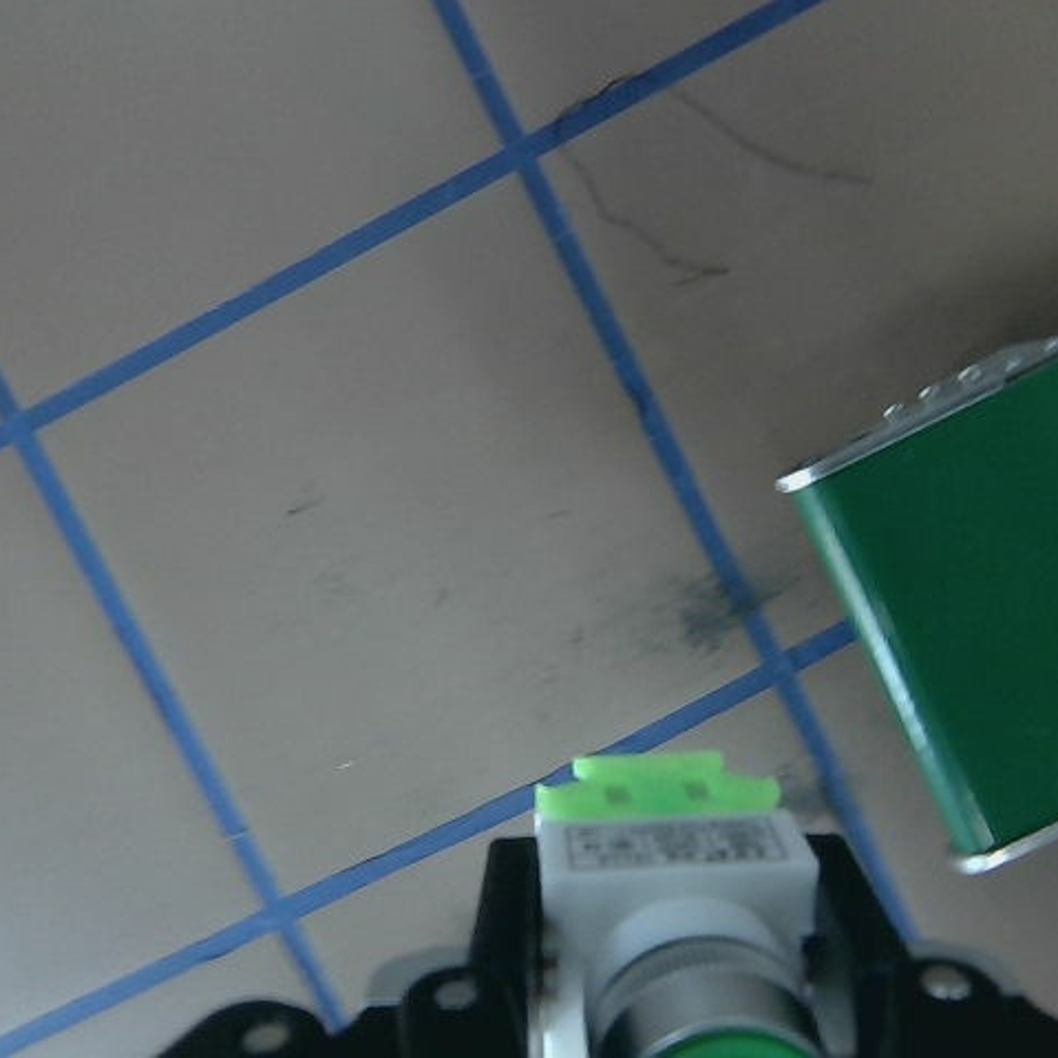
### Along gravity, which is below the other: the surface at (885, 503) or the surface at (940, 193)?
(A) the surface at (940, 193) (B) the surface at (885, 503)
(A) the surface at (940, 193)

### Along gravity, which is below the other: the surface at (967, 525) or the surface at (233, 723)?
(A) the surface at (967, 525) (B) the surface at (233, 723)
(B) the surface at (233, 723)

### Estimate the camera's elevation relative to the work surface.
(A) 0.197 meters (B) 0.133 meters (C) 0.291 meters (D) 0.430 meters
(D) 0.430 meters

